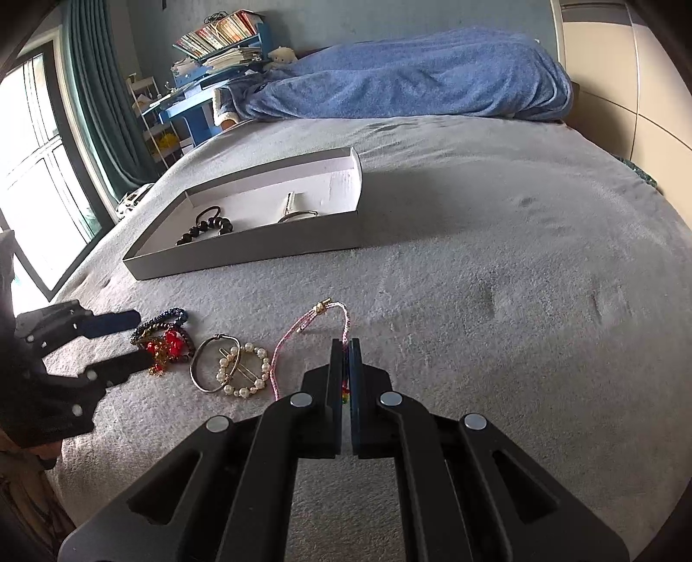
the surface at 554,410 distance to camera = 102 mm.
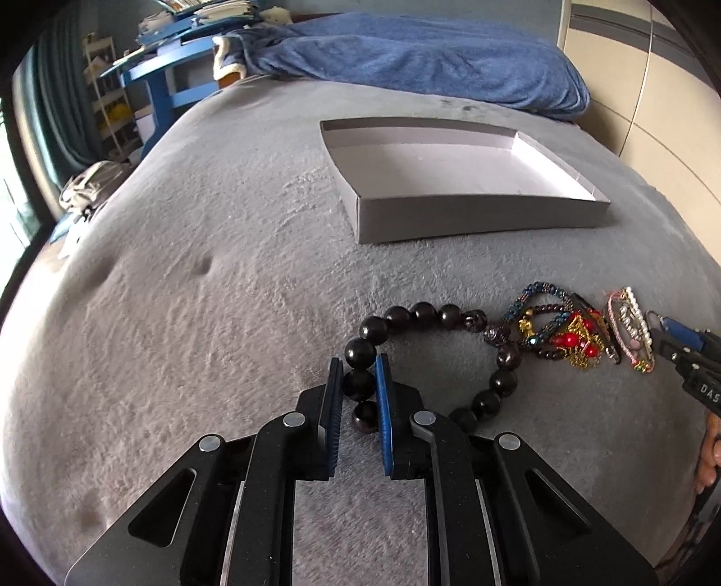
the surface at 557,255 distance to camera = 190 mm.
